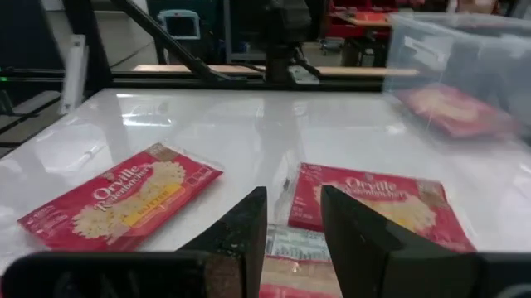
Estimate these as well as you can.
is it lined up with the print-side bag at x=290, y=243 within 40 mm or not
A: No
B: Yes
=> A
How far forward until the jaws are level with the print-side bag?
A: 44 mm
B: 11 mm
C: 87 mm
D: 22 mm
=> C
